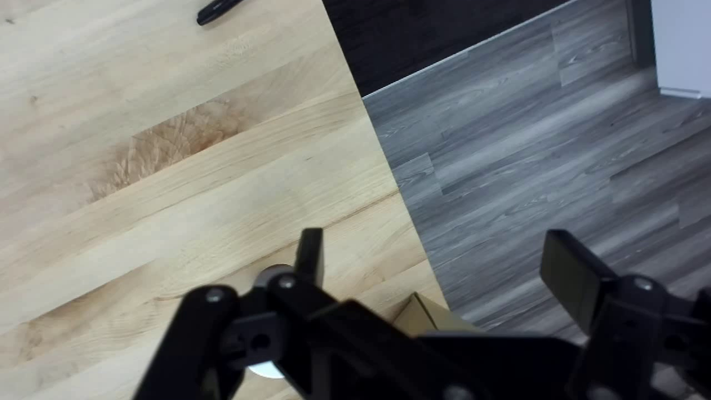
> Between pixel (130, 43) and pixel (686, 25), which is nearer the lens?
pixel (130, 43)
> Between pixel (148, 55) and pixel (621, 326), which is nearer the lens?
pixel (621, 326)
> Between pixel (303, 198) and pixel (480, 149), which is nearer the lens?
pixel (303, 198)
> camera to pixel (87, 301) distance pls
about 47.1 cm
